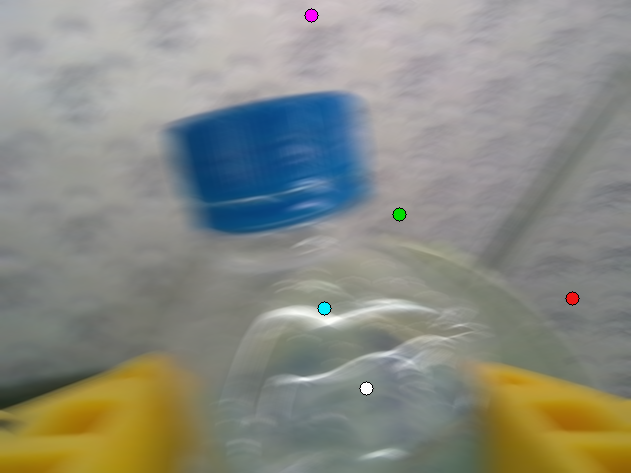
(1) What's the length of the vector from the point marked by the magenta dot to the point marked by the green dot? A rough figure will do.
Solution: Approx. 27 centimeters.
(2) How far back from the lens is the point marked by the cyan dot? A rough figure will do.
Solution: Approx. 8 centimeters.
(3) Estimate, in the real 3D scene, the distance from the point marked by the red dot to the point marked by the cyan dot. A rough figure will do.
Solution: Approx. 62 centimeters.
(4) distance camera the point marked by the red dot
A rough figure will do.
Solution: Approx. 57 centimeters.
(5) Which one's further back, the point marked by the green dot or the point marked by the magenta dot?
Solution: The point marked by the green dot.
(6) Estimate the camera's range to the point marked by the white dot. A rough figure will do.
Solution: Approx. 7 centimeters.
